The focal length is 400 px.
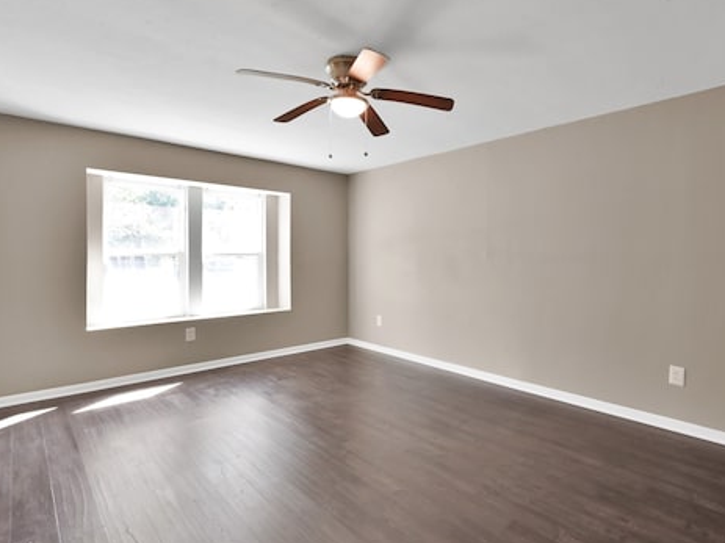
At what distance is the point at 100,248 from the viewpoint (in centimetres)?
414

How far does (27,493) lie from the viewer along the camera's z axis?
2.33m

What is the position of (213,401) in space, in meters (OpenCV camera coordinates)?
(-1.23, 1.09, 3.60)

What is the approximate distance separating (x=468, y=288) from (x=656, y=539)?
2648 millimetres

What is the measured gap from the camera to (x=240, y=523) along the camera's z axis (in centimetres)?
196

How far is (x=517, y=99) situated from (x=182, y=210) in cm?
364

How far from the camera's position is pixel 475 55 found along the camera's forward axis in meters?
2.17

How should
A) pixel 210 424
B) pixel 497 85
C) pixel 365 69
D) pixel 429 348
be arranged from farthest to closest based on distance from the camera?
1. pixel 429 348
2. pixel 210 424
3. pixel 497 85
4. pixel 365 69

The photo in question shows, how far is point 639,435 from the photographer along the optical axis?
8.53ft

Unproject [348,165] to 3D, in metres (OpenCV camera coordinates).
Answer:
(-0.14, -1.34, 5.01)

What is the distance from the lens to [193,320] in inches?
177

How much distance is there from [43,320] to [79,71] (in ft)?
7.27

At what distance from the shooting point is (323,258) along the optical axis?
5.49m

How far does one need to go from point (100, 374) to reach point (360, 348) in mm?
2758

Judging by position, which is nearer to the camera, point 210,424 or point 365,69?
point 365,69

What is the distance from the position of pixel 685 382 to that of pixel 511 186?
2101 mm

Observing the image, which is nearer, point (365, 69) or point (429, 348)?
point (365, 69)

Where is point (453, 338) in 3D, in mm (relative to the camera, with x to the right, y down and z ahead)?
(1003, 720, 4253)

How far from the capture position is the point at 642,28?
1.82 m

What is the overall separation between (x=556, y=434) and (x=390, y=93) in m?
2.49

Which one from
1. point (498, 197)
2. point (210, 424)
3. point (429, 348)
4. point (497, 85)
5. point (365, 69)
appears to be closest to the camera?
point (365, 69)

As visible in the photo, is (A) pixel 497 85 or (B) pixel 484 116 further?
(B) pixel 484 116

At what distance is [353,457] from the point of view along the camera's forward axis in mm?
2519
